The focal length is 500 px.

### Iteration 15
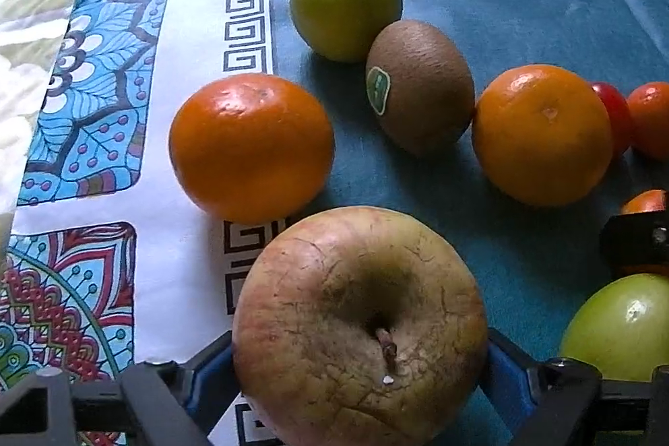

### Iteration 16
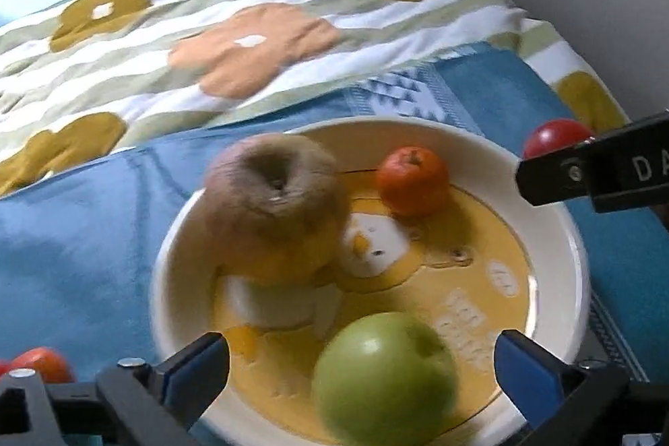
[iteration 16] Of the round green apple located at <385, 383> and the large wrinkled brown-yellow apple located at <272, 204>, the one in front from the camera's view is the round green apple.

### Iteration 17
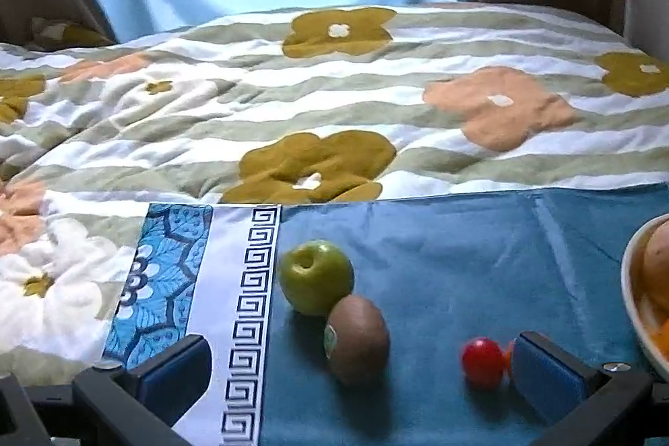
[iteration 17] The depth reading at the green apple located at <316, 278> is 34.4 centimetres.
